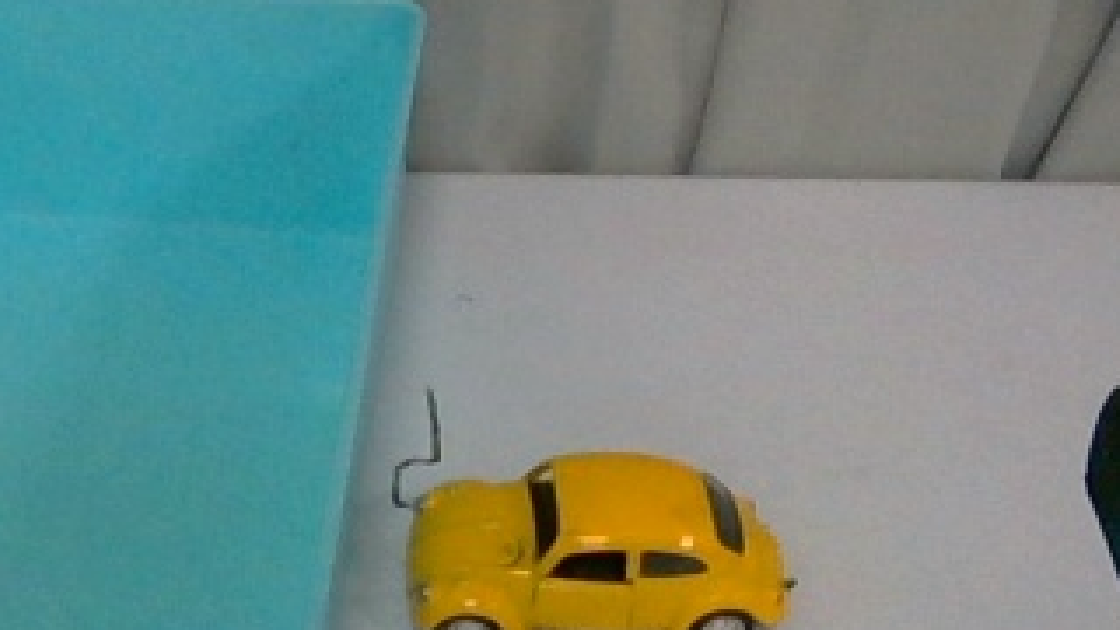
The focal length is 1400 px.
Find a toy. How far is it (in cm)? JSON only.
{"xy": [600, 544], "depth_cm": 37.0}
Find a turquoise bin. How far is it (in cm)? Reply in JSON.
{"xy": [92, 211], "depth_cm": 54.8}
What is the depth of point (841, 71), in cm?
55.6
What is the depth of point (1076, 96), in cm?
57.2
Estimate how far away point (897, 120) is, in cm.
57.0
